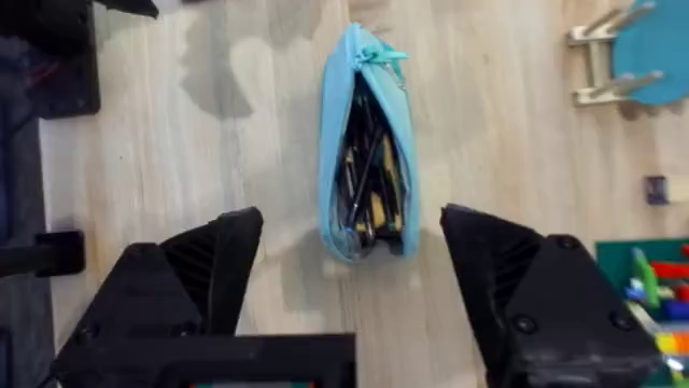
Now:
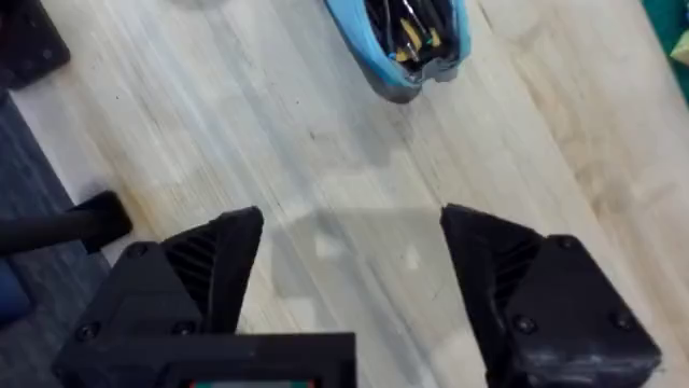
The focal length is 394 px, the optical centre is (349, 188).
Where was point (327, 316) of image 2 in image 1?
out of view
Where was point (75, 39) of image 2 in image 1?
[110, 97]
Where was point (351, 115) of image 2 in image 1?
[305, 252]
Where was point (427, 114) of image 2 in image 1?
[370, 278]
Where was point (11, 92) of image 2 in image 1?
[40, 120]
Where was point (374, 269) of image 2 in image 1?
out of view
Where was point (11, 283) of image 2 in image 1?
out of view
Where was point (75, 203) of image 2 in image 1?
[48, 229]
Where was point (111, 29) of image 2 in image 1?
[141, 101]
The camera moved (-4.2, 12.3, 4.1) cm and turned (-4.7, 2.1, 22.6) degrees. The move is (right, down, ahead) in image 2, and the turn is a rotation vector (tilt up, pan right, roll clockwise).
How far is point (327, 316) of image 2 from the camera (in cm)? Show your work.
Same point in image 1: out of view, so can't triangulate
Depth by eye ~ 39.3 cm
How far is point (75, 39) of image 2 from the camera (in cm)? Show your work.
Same point in image 1: (110, 97)
Lens distortion: small
Corrected for the turn = (110, 97) rotated by (4.7, -2.1, -22.6) degrees = (63, 167)
Parallax in y = 167 - 39 = 128 px
Pixels from centre = 167 - 188 = -21 px
Depth = (focal length * move down - pixels from centre * move ahead) / parallax = (394 * 12.3 - (-21) * 4.1) / 128 = (4846.2 - (-86.1)) / 128 = 4932.3 / 128 = 38.5 cm
